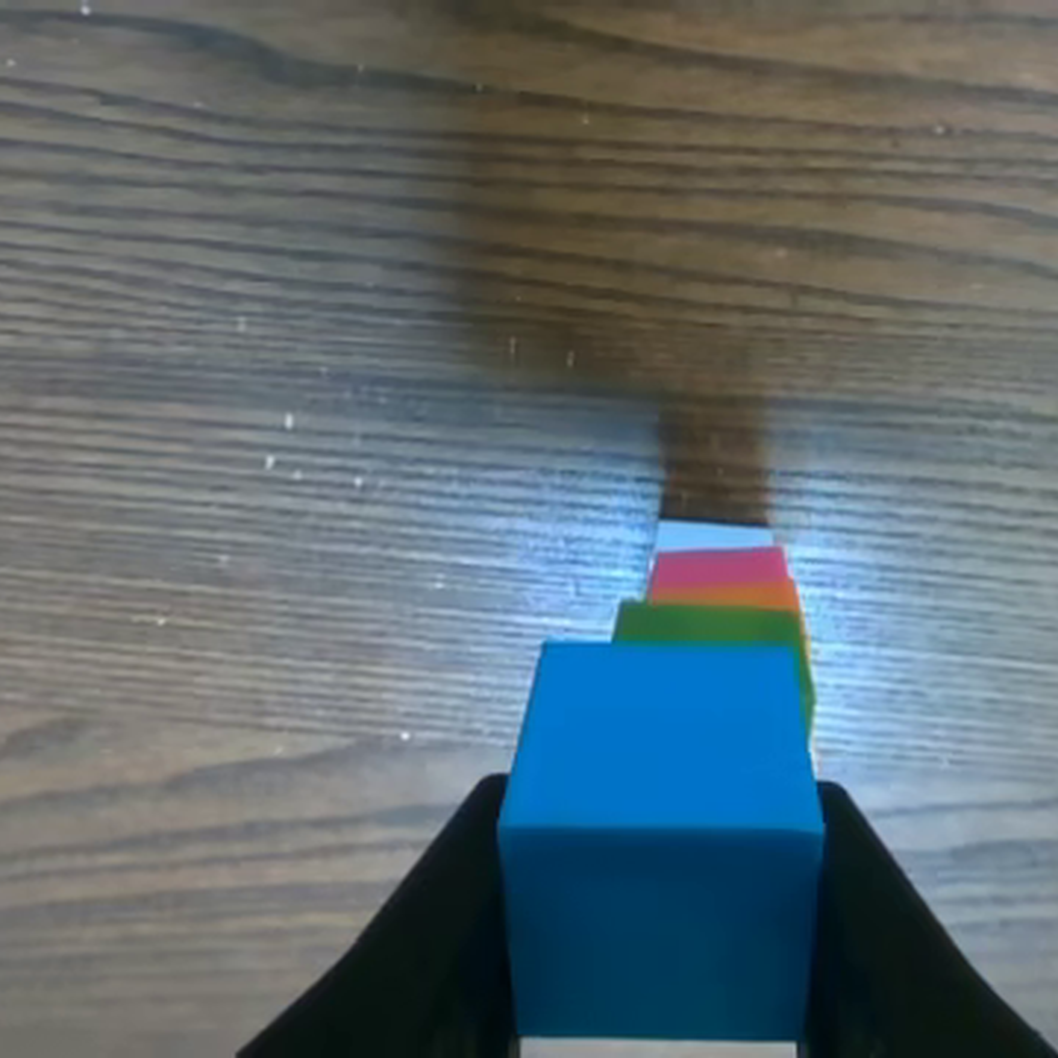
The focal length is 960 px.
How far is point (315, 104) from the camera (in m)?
0.196
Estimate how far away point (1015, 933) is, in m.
0.245
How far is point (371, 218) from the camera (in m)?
0.201
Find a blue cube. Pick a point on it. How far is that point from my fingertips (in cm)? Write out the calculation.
Where the fingertips would meet: pixel (664, 825), depth ≈ 9.8 cm
Blue cube: pixel (662, 809), depth ≈ 7.9 cm
Forward = object depth − fingertip depth = 7.9 − 9.8 = -1.9 cm
Right of the fingertips ≈ 0.0 cm
Down from the fingertips ≈ -0.7 cm
Straight-line distance = √(forward² + right² + down²) = √((-1.9)² + 0.0² + (-0.7)²) = 2.0 cm
